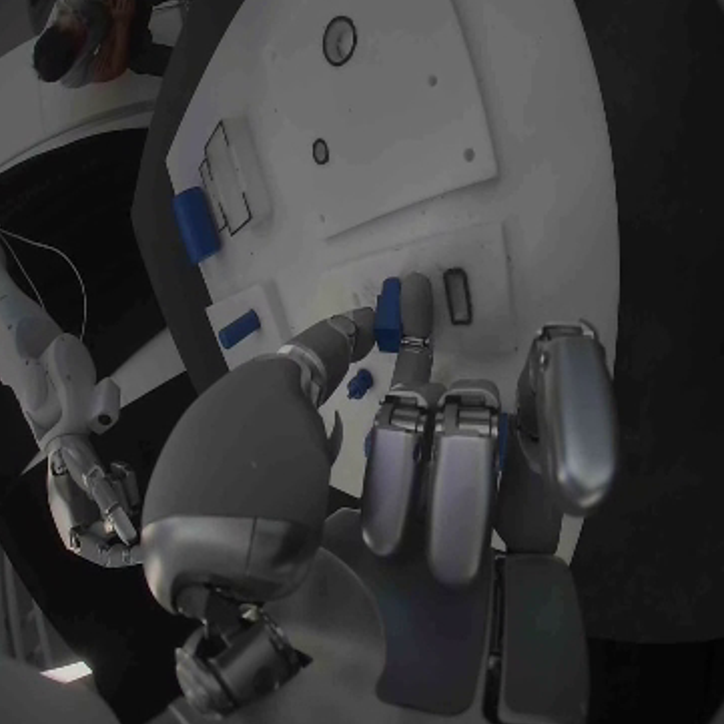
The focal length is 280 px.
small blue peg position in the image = (390, 303)
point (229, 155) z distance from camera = 0.15 m
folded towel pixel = not in this picture
